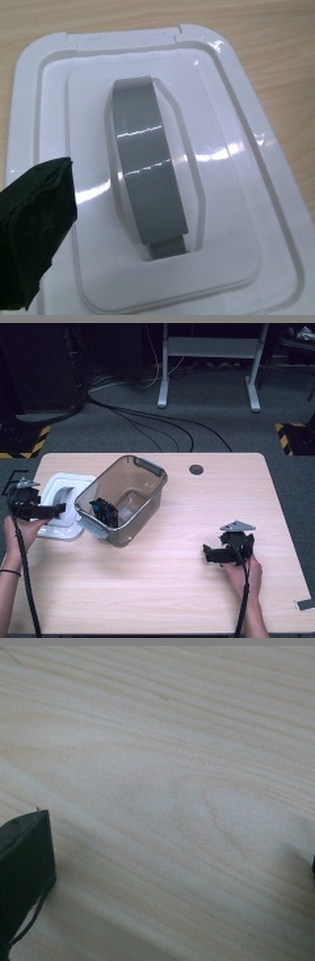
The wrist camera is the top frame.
### So which is further, the grey handle seen at (147, 163) or the lid seen at (235, 163)?
The lid

### The grey handle seen at (147, 163) — how long is it? (Unit: cm) Round it.
10 cm

### For a 4 cm opening, is the grey handle seen at (147, 163) narrow enough? True or false?
True

